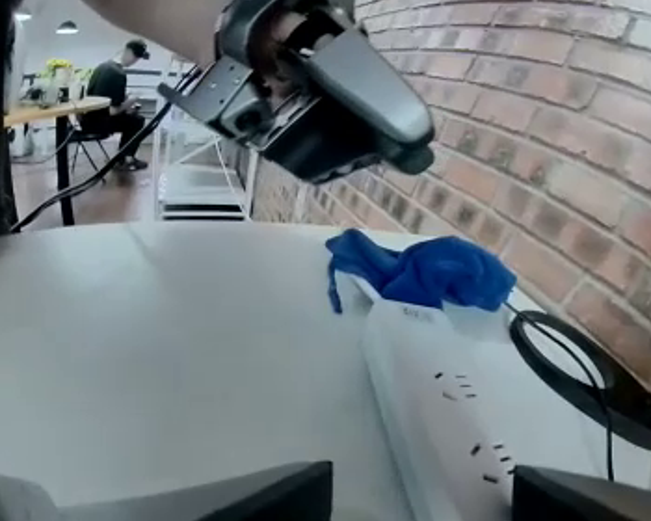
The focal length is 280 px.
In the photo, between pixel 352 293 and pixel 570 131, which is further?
pixel 570 131

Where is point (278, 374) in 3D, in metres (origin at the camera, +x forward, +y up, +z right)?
(0.154, -0.062, -0.029)

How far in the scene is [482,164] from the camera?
0.410 m

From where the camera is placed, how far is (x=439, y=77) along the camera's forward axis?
20.02 inches

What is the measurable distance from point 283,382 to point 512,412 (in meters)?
0.153

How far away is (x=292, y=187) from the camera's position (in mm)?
1265

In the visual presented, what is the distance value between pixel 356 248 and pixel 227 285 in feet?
0.391

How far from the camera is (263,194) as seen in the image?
5.771 feet

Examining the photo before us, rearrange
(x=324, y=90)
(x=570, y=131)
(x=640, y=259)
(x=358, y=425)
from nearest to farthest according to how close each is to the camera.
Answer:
(x=358, y=425) < (x=324, y=90) < (x=640, y=259) < (x=570, y=131)

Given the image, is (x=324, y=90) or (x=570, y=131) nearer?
(x=324, y=90)

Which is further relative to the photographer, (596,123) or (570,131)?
(570,131)

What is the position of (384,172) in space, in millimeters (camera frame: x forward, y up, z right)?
(661, 212, 129)

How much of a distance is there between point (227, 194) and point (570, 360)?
222.8 centimetres

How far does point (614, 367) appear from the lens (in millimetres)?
178

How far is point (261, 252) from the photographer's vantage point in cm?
26.8

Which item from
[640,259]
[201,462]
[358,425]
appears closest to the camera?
[201,462]

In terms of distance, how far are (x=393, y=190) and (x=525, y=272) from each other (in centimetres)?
36.4

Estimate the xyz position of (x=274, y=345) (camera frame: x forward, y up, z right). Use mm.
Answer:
(173, -50, -33)

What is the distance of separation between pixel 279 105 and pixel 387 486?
230mm

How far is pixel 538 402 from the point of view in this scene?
15.0 centimetres

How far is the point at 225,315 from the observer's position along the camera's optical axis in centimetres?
18.9

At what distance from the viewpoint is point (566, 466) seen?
0.101 meters

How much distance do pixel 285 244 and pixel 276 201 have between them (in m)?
1.257
